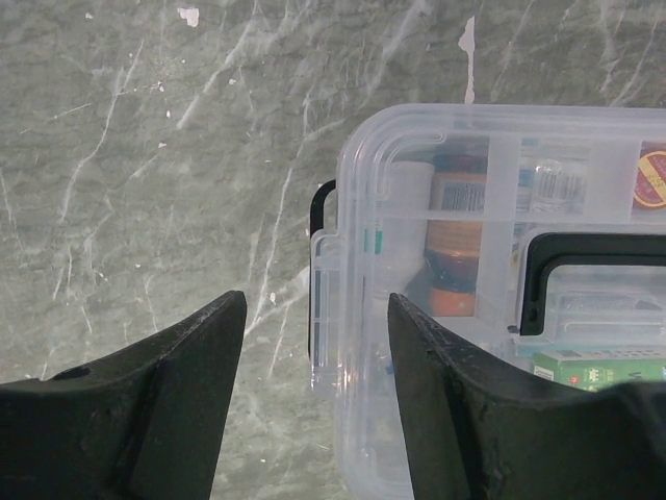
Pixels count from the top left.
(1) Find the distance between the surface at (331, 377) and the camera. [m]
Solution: 0.165
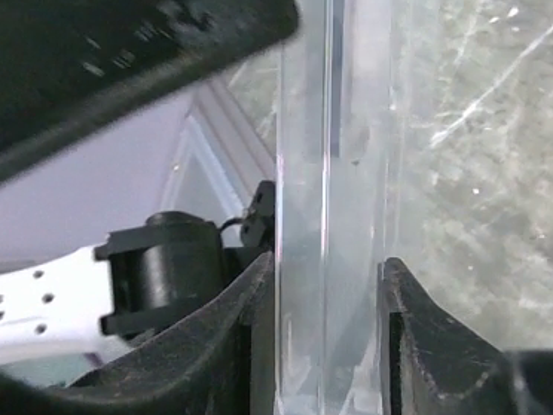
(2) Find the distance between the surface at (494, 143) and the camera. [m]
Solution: 0.317
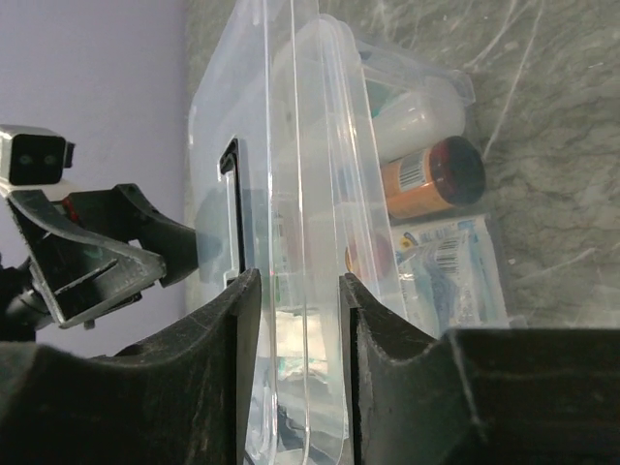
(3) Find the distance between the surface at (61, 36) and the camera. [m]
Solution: 0.690
